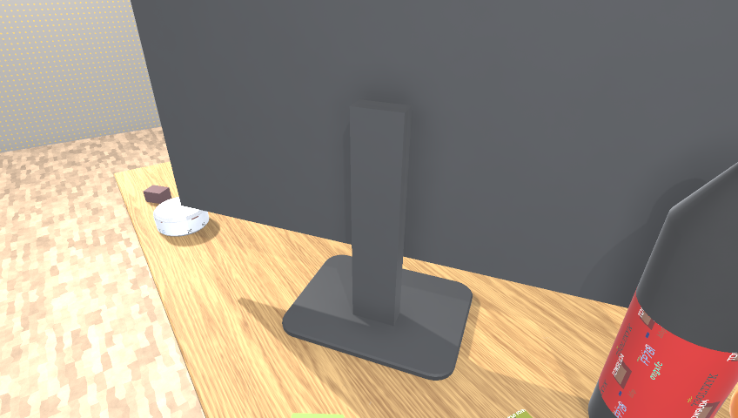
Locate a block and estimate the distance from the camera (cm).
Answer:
(157, 194), 79.7 cm

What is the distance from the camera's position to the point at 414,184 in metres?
0.454

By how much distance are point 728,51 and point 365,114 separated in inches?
11.15

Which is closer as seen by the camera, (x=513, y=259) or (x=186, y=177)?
(x=513, y=259)

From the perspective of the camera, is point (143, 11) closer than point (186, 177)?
Yes

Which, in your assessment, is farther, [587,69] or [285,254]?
[285,254]

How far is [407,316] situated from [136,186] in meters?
0.641

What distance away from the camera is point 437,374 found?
1.533 ft

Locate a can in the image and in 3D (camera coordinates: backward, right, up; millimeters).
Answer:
(178,219), at (-696, -310, -16)

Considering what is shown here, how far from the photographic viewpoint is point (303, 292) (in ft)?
1.905

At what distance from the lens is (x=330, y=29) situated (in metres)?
0.407

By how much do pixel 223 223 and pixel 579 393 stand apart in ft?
1.932

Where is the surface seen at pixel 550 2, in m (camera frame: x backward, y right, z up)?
(-0.334, 0.142, 0.162)

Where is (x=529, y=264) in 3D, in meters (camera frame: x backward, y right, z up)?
(-0.449, 0.169, -0.058)

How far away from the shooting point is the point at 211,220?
2.481 ft

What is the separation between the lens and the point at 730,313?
0.297m

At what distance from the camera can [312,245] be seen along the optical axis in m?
0.694

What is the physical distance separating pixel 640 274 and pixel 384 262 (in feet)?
0.840

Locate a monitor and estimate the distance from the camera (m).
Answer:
(445, 144), 0.420 m

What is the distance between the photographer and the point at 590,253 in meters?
0.420
